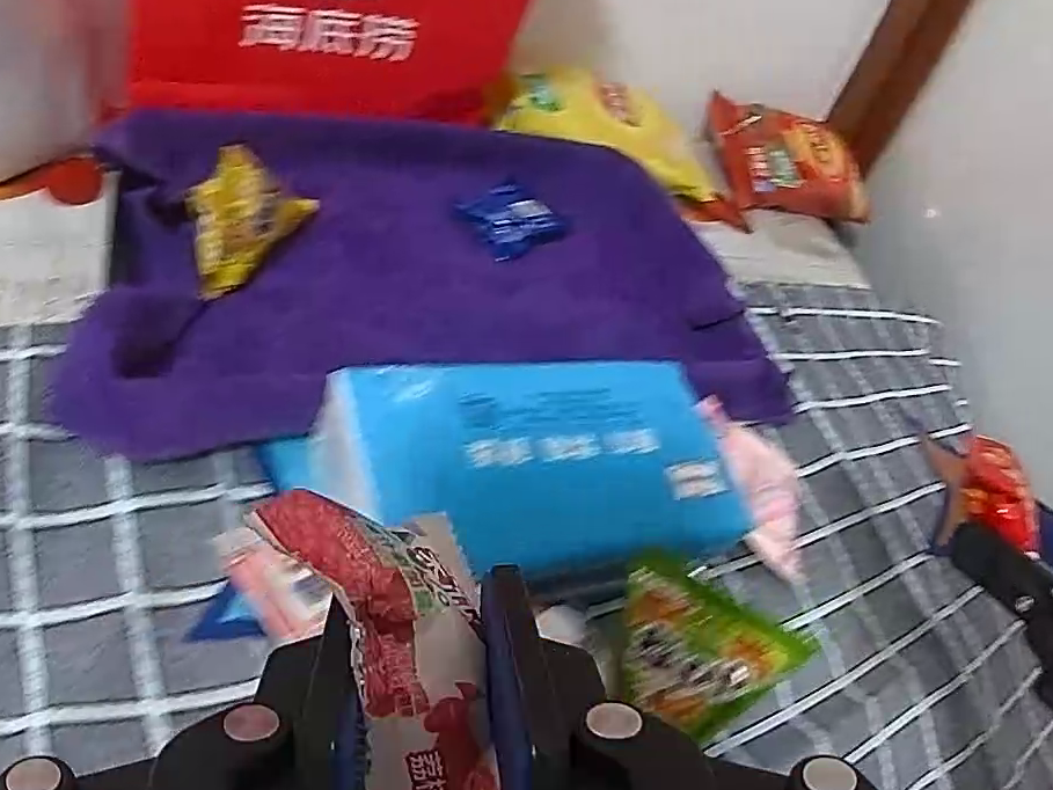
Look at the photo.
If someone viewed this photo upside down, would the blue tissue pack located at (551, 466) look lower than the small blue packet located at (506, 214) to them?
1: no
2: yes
1
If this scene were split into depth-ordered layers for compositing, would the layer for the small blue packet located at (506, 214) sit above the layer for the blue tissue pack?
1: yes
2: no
2
